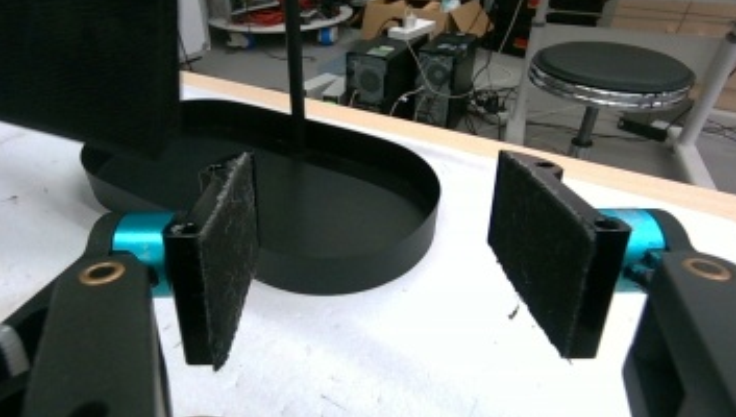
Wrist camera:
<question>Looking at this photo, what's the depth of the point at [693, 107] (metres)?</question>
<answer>That's 1.602 m.</answer>
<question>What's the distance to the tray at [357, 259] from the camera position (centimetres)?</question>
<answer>25.2 cm.</answer>
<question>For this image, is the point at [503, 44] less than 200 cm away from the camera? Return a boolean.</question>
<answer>false</answer>
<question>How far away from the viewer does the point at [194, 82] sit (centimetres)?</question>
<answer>56.3 cm or so.</answer>
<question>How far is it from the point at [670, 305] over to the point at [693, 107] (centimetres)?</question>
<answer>Straight line: 189.5 cm.</answer>
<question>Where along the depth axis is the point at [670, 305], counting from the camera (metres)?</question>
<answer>Roughly 0.069 m from the viewpoint.</answer>
